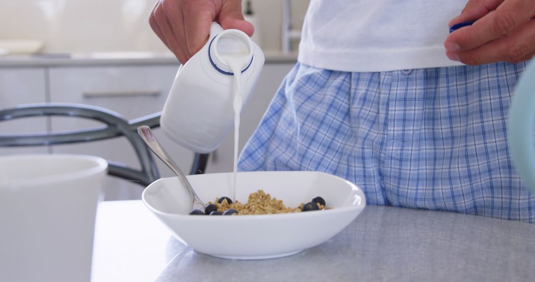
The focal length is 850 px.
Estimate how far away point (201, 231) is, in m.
0.68
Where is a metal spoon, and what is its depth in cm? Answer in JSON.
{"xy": [169, 164], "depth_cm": 83.2}
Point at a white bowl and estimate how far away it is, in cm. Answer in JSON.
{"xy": [256, 226], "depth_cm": 67.2}
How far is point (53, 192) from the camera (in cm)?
54.5
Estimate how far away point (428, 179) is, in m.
0.95
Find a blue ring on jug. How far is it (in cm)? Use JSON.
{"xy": [219, 69], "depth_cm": 84.3}
